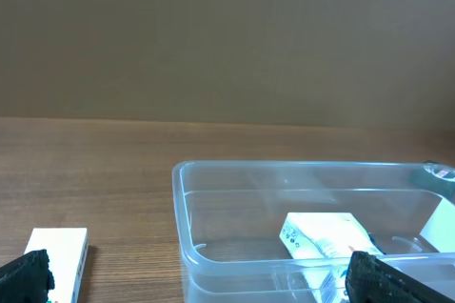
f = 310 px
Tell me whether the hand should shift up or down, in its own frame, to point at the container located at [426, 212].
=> down
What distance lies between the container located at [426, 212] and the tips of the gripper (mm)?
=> 376 mm
